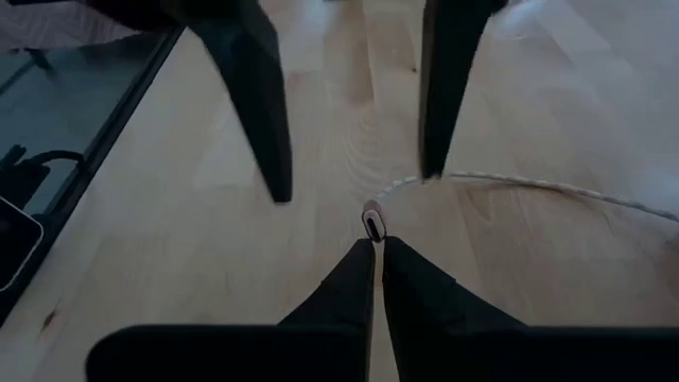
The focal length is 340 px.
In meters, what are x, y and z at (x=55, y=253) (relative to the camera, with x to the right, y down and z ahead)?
(-0.169, 0.035, 0.200)

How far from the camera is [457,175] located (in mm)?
217

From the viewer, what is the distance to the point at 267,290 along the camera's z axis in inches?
6.90

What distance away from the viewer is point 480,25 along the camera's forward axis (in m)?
0.089

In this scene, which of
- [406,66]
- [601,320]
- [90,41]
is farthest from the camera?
[90,41]

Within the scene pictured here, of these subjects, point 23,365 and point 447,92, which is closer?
point 447,92

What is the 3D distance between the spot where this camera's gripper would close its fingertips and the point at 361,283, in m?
0.037

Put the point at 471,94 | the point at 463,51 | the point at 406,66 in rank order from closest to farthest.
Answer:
the point at 463,51 → the point at 471,94 → the point at 406,66

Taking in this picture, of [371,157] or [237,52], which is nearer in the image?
[237,52]

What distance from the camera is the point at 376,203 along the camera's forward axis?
7.96 inches

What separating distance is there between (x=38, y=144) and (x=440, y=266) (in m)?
0.314

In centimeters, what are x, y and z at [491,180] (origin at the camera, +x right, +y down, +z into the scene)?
(9.2, -0.7, 21.2)

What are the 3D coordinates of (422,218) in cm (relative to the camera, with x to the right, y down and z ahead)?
(4.6, 1.5, 19.8)

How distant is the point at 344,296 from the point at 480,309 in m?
0.025

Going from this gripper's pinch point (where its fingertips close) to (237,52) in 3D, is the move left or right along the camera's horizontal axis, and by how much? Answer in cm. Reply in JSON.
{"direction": "left", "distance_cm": 4.0}

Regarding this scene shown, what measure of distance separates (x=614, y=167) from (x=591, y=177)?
20 mm

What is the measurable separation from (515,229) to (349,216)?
92mm

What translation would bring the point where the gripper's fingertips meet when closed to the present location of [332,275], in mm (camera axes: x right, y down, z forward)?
(-13, 0, -32)

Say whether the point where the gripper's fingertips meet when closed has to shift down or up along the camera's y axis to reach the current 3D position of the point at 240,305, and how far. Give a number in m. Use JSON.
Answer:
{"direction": "down", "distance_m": 0.038}

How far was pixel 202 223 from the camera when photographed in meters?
0.206

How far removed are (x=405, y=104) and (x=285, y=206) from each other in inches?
5.00

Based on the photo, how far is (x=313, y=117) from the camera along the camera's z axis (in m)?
0.265

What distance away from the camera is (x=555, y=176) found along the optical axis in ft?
0.693

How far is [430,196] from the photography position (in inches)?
8.17

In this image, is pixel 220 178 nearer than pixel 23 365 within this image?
No

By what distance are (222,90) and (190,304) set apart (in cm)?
19.4

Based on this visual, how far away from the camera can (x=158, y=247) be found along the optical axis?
0.646 feet
